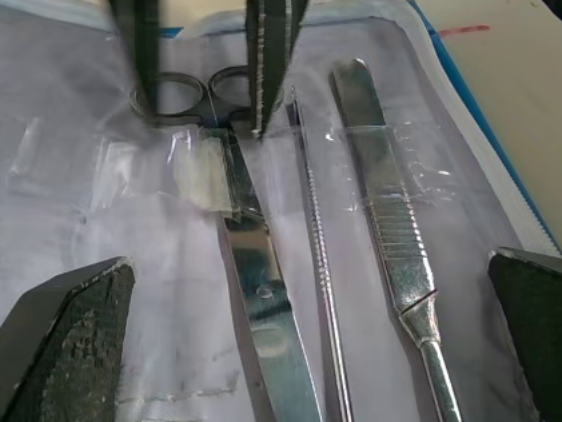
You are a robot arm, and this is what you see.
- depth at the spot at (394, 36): 0.165 m
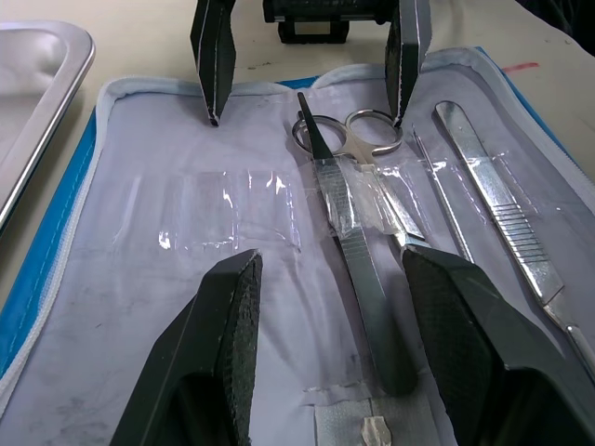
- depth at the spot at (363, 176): 0.128 m
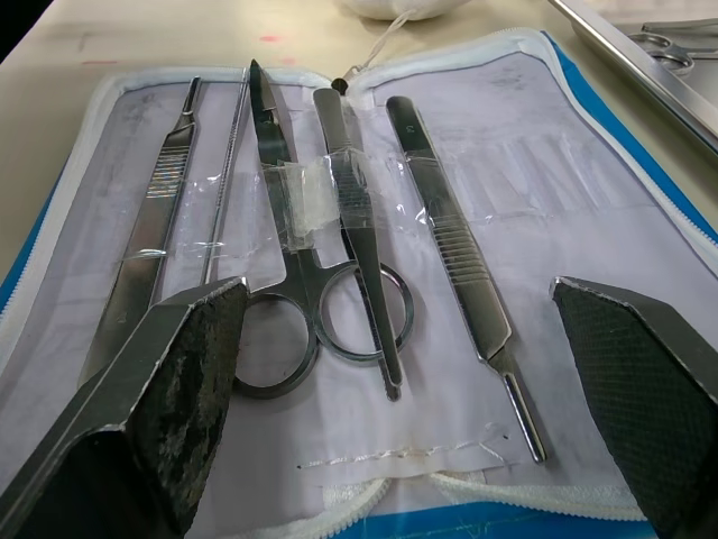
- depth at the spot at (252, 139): 0.147 m
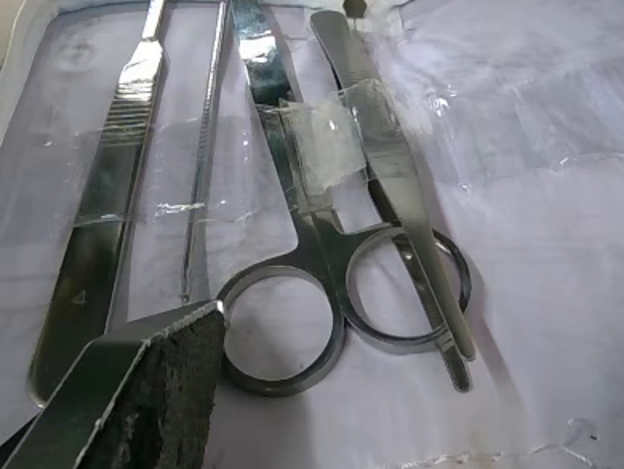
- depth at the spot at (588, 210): 0.113 m
